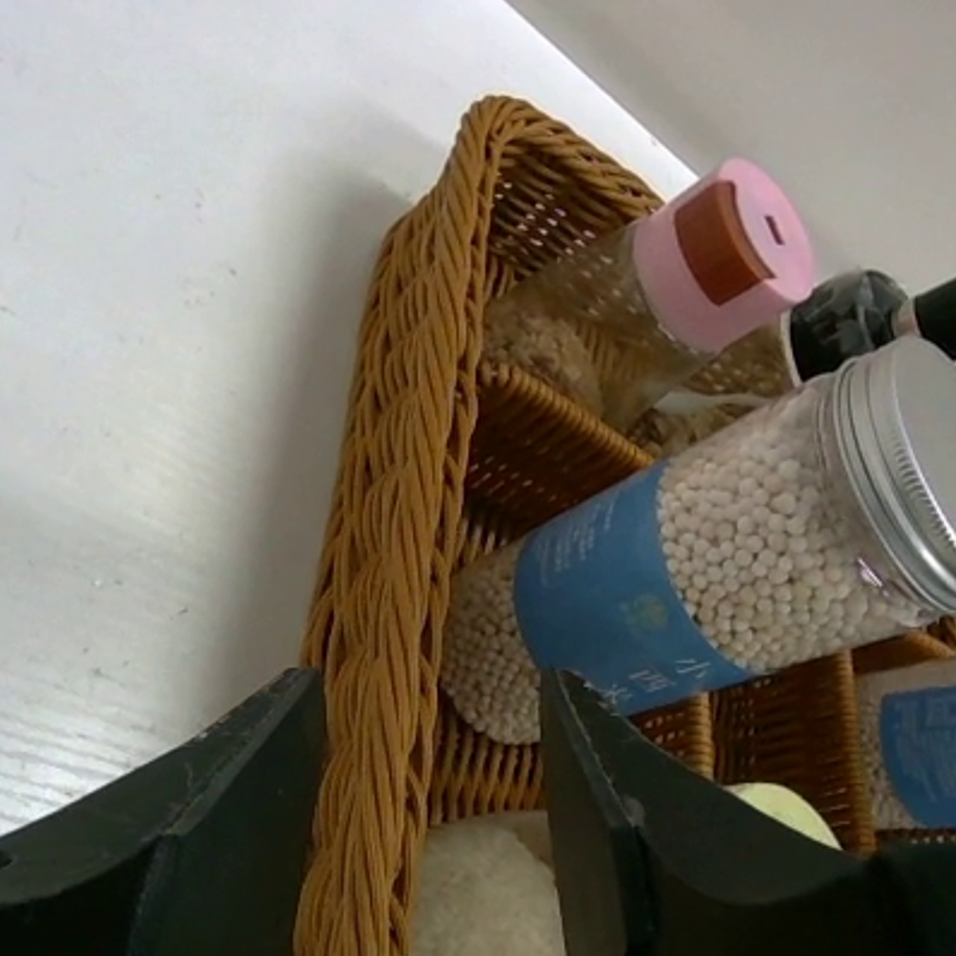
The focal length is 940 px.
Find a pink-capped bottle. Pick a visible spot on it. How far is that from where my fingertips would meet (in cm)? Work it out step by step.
Where the fingertips would meet: pixel (427, 689), depth ≈ 14.9 cm
Pink-capped bottle: pixel (616, 320), depth ≈ 28.9 cm
Forward = object depth − fingertip depth = 28.9 − 14.9 = 14.0 cm
Right of the fingertips ≈ 5.4 cm
Down from the fingertips ≈ -9.8 cm
Distance = √(forward² + right² + down²) = √(14.0² + 5.4² + (-9.8)²) = 17.9 cm
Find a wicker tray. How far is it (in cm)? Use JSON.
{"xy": [462, 452], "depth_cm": 24.0}
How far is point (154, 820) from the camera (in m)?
0.085
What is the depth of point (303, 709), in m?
0.140
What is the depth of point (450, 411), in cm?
24.0
